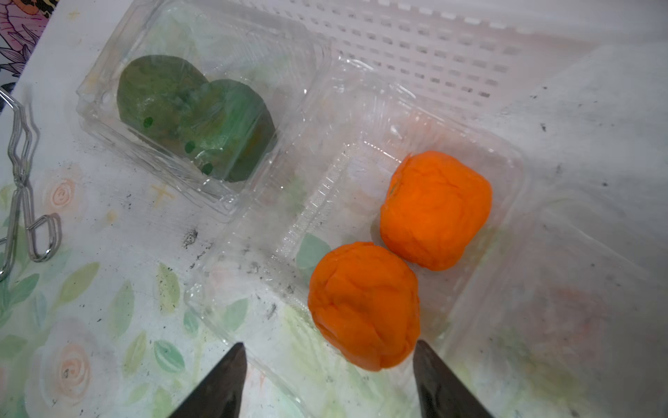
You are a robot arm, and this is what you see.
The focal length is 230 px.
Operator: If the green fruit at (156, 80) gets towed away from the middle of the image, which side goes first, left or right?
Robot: left
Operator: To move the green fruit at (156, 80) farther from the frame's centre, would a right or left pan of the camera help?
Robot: right
